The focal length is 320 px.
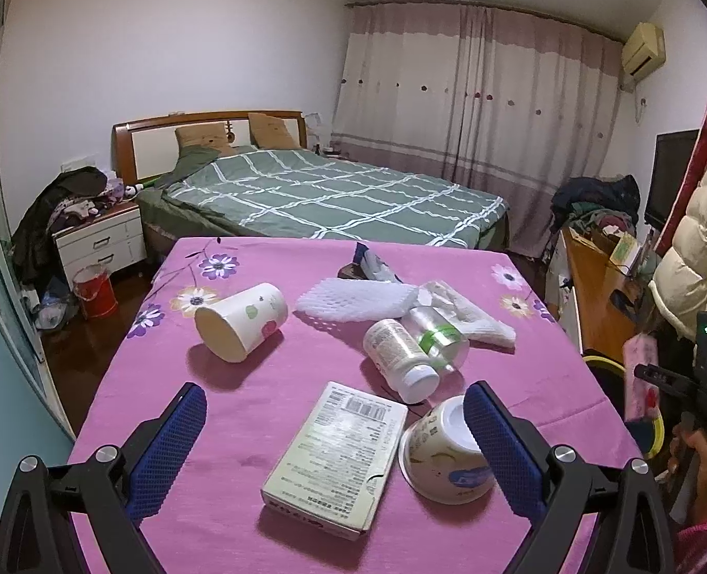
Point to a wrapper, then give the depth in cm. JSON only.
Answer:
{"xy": [370, 264], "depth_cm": 45.1}

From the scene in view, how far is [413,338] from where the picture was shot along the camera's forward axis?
1.110ft

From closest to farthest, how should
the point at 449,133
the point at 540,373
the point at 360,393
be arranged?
the point at 360,393
the point at 540,373
the point at 449,133

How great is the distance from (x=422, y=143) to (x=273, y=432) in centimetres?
340.6

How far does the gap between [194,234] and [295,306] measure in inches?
48.78

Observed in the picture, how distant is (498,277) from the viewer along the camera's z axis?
0.56 m

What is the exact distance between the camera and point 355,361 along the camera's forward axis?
1.131 feet

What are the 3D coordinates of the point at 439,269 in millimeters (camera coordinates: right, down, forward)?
(153, -32, 551)

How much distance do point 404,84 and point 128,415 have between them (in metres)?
3.65

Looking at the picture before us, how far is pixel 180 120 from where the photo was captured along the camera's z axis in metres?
1.95

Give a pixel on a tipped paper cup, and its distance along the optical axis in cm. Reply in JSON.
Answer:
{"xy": [241, 329], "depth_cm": 29.5}

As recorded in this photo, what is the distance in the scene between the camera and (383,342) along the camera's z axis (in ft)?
1.04

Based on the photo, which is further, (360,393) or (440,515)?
(360,393)

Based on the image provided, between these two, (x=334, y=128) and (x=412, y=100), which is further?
(x=334, y=128)

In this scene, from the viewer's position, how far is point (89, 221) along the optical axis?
4.436 feet

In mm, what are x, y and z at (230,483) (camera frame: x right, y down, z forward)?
(-94, 154, 200)

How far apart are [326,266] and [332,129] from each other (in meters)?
3.60

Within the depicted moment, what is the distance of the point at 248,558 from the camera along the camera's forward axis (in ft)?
0.49

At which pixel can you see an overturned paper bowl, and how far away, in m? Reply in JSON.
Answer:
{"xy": [443, 455], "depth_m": 0.205}

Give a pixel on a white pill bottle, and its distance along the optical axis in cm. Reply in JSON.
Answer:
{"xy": [399, 352], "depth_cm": 30.0}

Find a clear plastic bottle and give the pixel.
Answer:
(437,337)

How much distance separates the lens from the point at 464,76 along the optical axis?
257.9 centimetres

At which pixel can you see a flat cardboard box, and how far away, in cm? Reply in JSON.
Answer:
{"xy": [339, 455], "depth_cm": 20.8}
